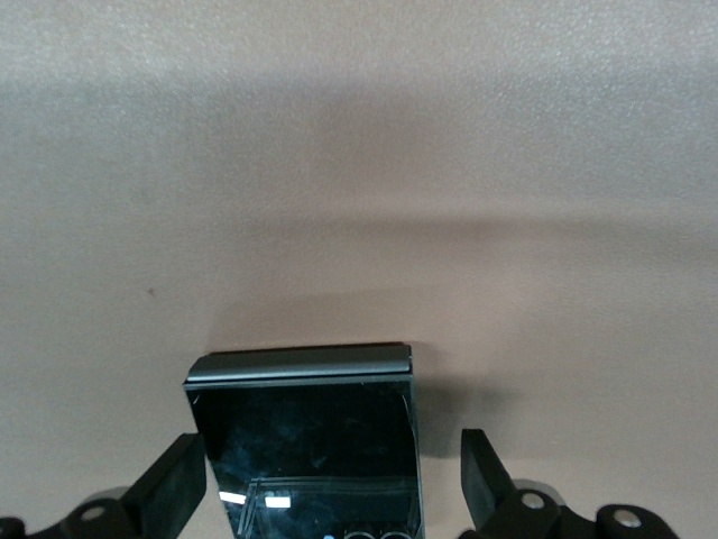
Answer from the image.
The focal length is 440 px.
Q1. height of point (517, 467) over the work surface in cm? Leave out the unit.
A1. 0

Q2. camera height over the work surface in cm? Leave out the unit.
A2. 12

